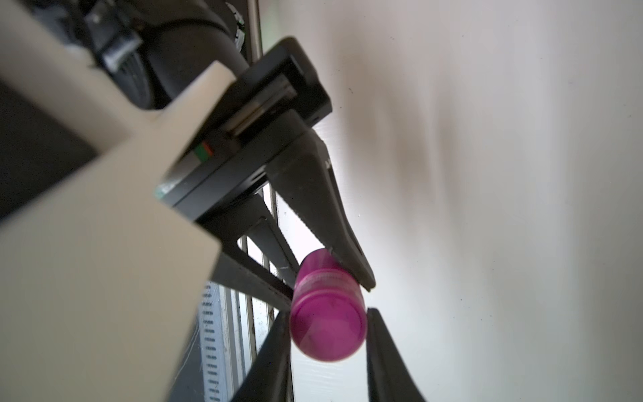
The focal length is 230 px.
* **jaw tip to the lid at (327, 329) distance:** 0.003 m.
